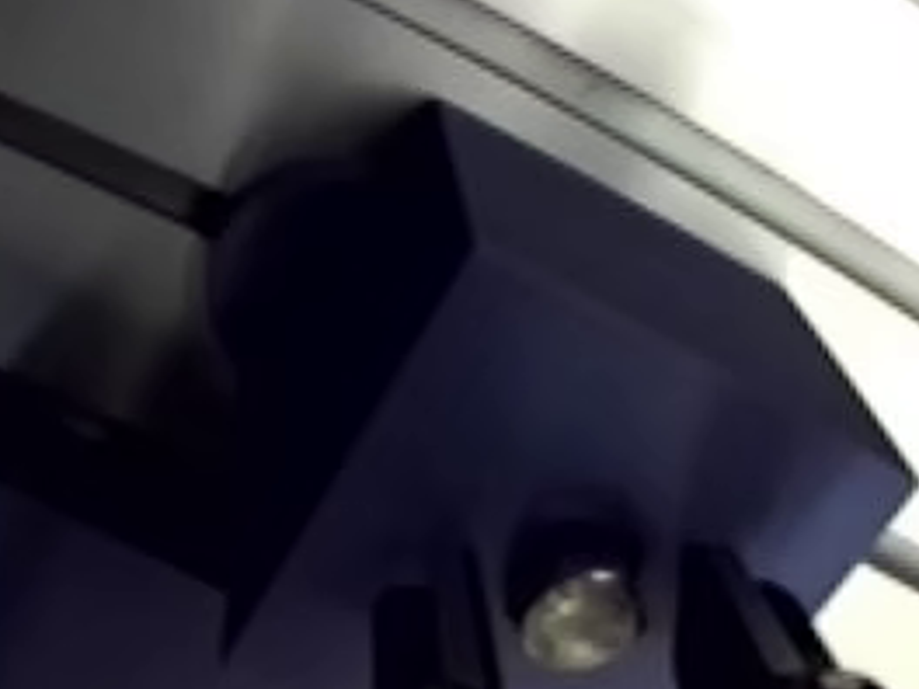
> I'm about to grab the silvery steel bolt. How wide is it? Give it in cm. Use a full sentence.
Width-wise, the silvery steel bolt comes in at 1.6 centimeters.
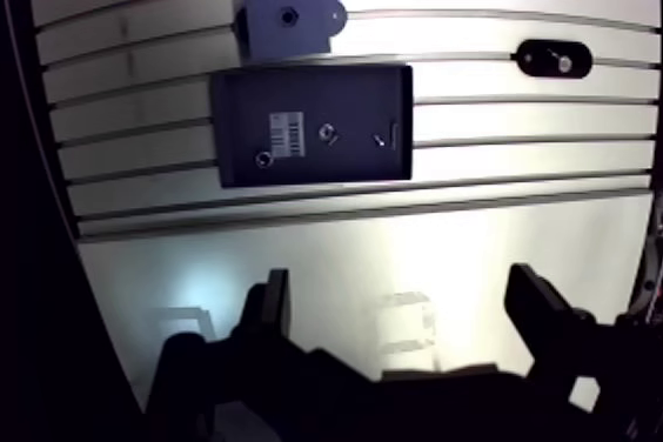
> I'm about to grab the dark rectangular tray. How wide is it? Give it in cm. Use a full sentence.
Width-wise, the dark rectangular tray comes in at 12.9 centimeters.
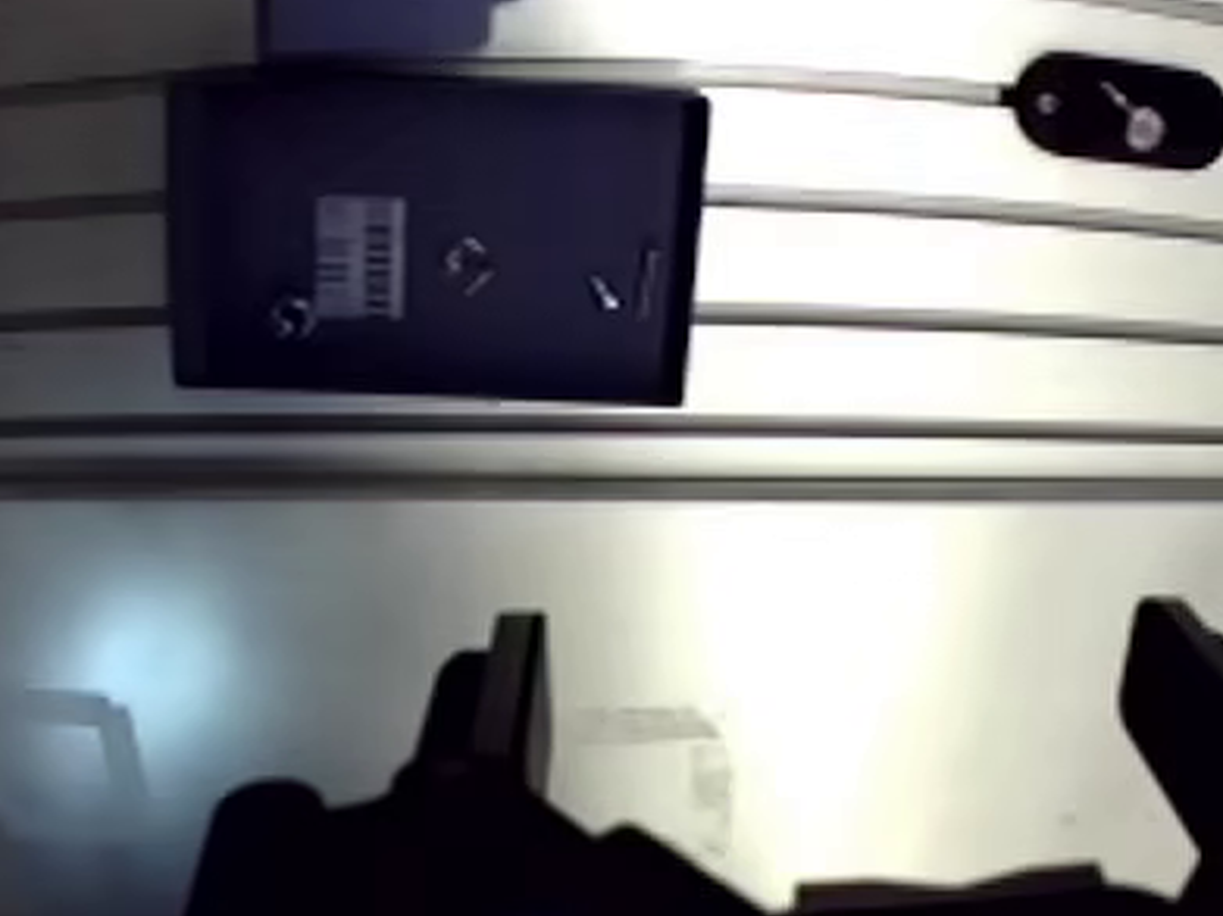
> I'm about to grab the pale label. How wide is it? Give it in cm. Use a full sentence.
Width-wise, the pale label comes in at 3.8 centimeters.
